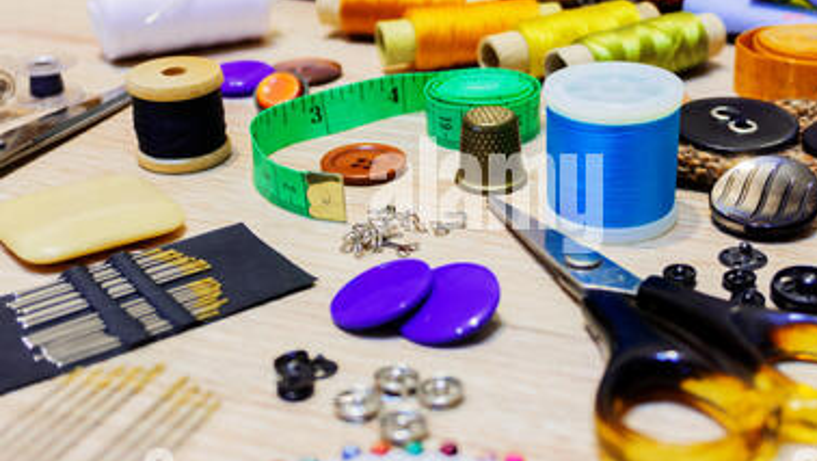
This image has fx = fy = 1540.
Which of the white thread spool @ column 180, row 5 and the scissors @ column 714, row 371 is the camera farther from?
the white thread spool
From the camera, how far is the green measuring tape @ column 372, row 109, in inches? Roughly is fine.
22 inches
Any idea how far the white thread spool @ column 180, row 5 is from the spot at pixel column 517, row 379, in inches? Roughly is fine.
10 inches
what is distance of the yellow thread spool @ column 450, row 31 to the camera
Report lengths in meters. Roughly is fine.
0.58 meters
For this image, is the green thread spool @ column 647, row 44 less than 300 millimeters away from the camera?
nope
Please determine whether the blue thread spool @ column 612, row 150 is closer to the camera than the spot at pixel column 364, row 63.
yep
